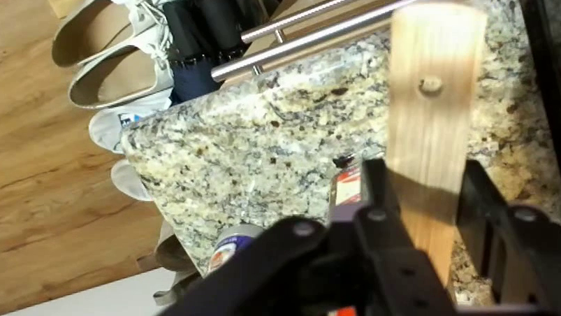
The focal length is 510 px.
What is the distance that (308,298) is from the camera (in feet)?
0.391

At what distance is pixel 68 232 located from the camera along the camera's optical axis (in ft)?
5.079

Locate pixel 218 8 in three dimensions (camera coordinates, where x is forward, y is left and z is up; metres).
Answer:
(0.671, 0.079, 0.194)

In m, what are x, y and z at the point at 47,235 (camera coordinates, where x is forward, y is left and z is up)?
(1.566, 0.667, -0.222)

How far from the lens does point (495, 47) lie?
11.82 inches

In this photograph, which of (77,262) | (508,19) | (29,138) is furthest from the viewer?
(77,262)

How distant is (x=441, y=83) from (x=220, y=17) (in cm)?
56.5

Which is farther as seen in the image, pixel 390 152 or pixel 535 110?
pixel 535 110

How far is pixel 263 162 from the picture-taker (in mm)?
361

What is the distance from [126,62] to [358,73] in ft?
1.669

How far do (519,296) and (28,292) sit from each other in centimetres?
181.9

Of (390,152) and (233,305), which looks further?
(390,152)

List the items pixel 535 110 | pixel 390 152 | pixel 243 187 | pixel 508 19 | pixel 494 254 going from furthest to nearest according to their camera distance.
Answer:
pixel 243 187, pixel 535 110, pixel 508 19, pixel 390 152, pixel 494 254

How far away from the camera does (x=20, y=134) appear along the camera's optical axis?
1.420m

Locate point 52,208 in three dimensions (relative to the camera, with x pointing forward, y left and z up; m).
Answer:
(1.517, 0.634, -0.141)

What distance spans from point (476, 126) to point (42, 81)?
124.8cm

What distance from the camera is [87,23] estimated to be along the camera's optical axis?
0.739 metres

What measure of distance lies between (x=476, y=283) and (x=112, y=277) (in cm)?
140.6

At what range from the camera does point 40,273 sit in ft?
5.387

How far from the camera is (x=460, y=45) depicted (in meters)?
0.140

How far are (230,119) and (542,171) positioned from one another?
0.215m

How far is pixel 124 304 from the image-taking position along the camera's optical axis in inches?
58.46

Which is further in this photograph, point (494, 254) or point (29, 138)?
point (29, 138)
